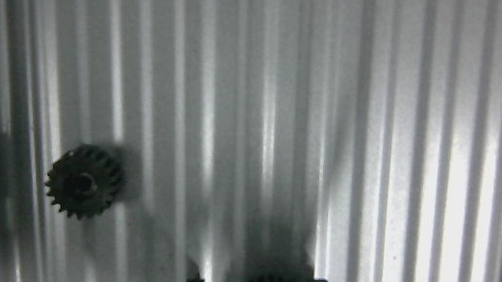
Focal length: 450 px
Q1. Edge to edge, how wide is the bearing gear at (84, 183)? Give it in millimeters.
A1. roughly 21 mm

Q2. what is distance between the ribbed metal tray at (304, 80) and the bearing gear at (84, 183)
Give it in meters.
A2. Looks like 0.077 m.

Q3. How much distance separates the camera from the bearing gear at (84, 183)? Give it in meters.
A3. I'd say 0.137 m.

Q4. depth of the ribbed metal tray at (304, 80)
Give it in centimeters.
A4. Looks like 14.7 cm.

